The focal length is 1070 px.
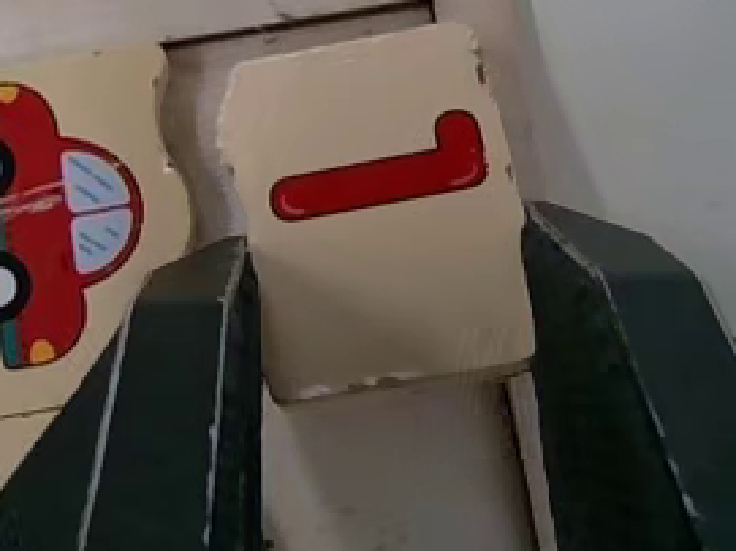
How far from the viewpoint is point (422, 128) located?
0.330ft

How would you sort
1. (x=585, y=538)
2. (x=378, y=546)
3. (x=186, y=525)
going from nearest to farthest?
1. (x=186, y=525)
2. (x=585, y=538)
3. (x=378, y=546)

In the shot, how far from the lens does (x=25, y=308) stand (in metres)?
0.11

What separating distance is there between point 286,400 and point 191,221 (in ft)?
0.07

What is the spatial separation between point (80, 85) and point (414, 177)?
0.04m

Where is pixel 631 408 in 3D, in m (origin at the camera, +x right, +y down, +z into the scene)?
(0.017, 0.009, 0.073)

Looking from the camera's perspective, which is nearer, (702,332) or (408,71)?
(702,332)

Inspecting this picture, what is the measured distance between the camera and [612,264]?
3.39 inches

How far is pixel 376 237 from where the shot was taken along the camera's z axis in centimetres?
9.8

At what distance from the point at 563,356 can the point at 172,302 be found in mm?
33

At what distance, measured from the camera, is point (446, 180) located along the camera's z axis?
9.9cm

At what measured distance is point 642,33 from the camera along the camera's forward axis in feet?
0.38

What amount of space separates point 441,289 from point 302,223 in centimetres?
1.4

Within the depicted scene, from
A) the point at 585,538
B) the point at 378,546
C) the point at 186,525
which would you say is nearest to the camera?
the point at 186,525

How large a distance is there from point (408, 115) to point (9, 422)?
5.0 centimetres

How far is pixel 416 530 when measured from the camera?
0.11 meters

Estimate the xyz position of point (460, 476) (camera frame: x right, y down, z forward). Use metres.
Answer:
(0.009, 0.020, 0.109)

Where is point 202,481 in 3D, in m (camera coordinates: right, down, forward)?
(-0.010, 0.013, 0.066)

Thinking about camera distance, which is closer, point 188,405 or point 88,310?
point 188,405

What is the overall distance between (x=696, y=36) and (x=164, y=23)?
5.8cm

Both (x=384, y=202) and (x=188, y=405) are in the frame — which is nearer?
(x=188, y=405)

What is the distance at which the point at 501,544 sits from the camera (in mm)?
109

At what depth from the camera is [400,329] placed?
0.316ft
